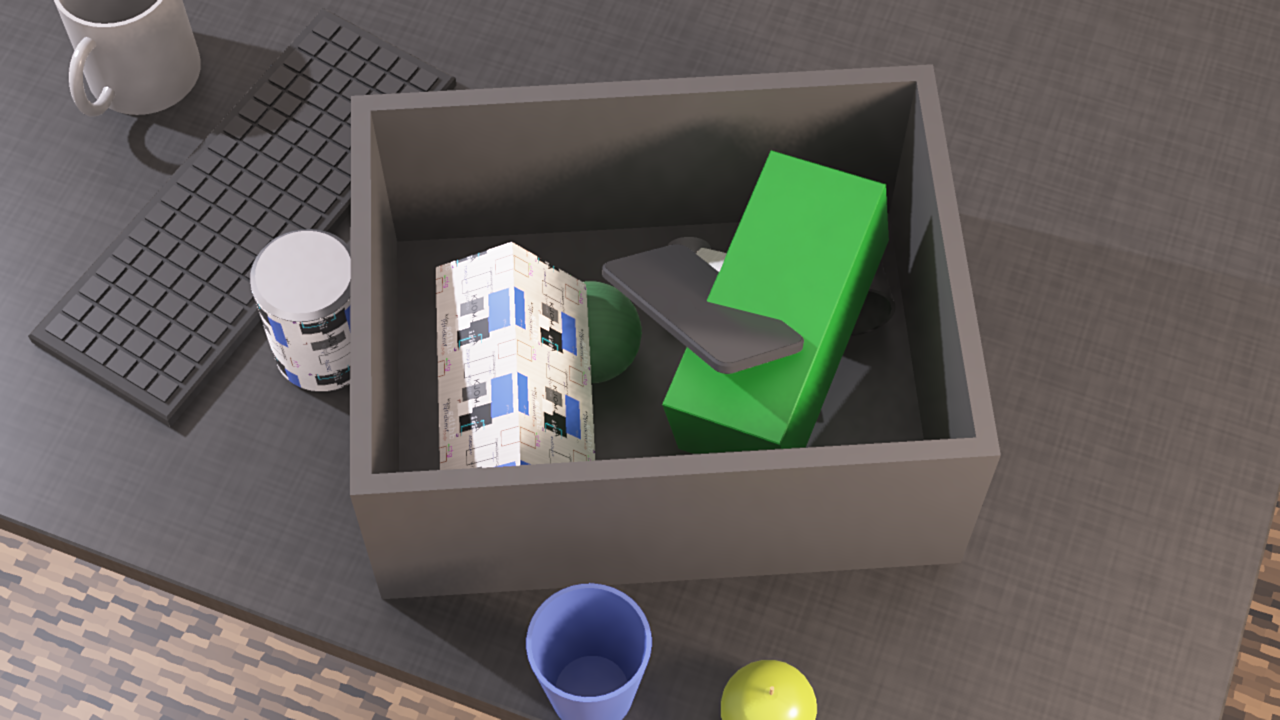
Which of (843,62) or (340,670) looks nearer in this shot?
(843,62)

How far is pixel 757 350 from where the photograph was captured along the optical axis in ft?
4.096

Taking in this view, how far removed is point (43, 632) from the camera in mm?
2268

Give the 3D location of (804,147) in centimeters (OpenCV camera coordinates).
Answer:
(11.8, -15.2, 140.9)

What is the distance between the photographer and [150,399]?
1405mm

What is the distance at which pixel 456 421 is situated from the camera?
128.2cm

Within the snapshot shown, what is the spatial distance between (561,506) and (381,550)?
0.424 ft

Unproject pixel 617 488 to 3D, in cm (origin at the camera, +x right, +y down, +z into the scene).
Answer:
(-1.4, 7.9, 121.5)

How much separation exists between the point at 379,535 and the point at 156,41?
0.463 meters

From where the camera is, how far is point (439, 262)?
4.832 ft

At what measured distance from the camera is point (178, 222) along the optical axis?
1473 mm

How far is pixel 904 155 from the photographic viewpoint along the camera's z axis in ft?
4.634

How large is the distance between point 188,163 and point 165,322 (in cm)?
14.2

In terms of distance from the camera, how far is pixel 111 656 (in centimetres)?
225.4

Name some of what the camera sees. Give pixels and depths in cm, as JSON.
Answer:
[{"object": "cup", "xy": [589, 651], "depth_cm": 131.8}, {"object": "box", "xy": [512, 362], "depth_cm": 127.0}]

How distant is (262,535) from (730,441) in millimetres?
340

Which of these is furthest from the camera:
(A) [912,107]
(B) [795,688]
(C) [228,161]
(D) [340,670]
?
(D) [340,670]

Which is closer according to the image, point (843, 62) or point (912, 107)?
point (912, 107)
